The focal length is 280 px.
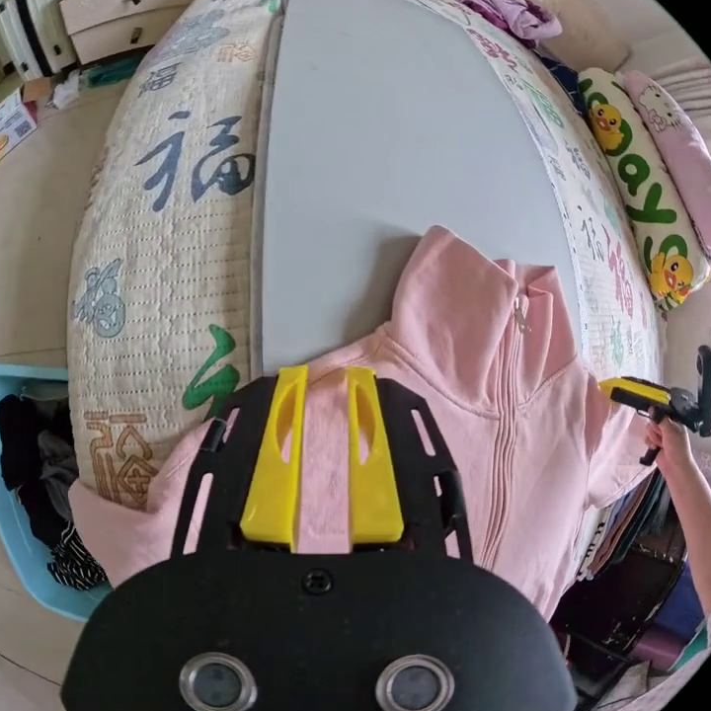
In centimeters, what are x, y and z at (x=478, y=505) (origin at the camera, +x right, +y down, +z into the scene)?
(14.8, 17.2, 28.1)

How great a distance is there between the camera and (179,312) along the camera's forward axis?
189 mm

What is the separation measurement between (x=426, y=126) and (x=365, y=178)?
15.7 centimetres

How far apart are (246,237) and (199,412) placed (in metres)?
0.148

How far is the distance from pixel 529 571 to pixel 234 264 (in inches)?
24.51

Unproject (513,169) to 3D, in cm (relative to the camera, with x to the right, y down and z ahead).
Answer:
(26.9, -30.6, 36.1)

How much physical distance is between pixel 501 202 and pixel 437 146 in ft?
0.387

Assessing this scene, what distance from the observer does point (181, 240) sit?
0.622ft

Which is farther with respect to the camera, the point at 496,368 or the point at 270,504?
the point at 496,368

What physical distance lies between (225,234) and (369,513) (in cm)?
22.6

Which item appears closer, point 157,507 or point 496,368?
point 157,507

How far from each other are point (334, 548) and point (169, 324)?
0.793 ft

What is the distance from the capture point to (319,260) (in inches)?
8.71

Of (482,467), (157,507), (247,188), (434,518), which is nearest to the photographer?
(434,518)

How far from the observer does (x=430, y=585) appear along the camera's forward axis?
0.147 feet

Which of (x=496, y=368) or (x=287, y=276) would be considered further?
(x=496, y=368)

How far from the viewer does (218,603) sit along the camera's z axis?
0.120 feet

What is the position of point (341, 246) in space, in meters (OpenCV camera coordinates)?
(-0.011, -0.094, 0.229)

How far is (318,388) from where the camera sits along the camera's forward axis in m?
0.204

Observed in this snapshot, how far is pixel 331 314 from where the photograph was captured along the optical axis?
0.222 meters

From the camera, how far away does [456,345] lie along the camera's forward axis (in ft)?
0.834

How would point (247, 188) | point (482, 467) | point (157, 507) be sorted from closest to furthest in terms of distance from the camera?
1. point (157, 507)
2. point (247, 188)
3. point (482, 467)

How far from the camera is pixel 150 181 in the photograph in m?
0.178
